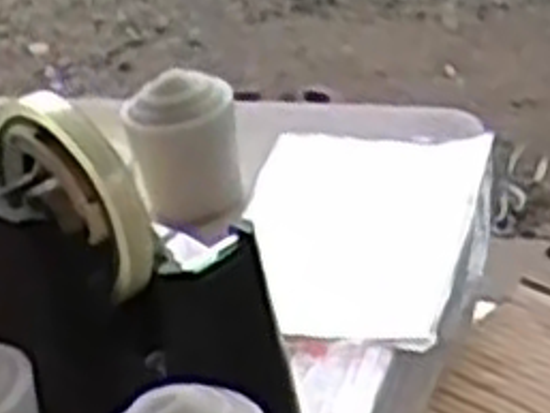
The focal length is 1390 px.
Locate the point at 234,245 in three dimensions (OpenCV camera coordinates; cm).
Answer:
(-1.5, 1.4, 49.9)

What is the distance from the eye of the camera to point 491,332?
75.4 centimetres

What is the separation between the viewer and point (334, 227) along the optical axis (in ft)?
2.460

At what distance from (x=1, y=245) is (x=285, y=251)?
0.782 feet

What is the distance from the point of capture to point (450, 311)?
0.647 m

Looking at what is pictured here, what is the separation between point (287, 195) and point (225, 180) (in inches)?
2.57

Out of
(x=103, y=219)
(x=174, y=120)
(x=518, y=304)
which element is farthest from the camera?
(x=518, y=304)

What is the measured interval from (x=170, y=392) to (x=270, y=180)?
0.308 metres

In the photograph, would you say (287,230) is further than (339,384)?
Yes

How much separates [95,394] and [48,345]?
0.027 meters

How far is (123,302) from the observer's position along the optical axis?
53.6cm

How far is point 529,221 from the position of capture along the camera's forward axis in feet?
7.468

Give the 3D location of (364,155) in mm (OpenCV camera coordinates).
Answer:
(49, -28, 750)

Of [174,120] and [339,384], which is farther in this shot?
[174,120]

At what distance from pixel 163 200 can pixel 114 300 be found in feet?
0.635

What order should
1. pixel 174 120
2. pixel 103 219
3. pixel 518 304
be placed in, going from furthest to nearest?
pixel 518 304
pixel 174 120
pixel 103 219

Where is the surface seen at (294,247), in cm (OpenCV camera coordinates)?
(1.1, 2.2, 75.5)

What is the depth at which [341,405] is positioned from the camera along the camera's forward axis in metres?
0.570

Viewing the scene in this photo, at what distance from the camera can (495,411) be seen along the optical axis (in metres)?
0.716

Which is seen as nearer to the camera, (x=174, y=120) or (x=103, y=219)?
(x=103, y=219)

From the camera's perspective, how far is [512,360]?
2.437 ft

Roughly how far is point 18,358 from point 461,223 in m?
0.266

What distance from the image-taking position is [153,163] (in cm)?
72.3
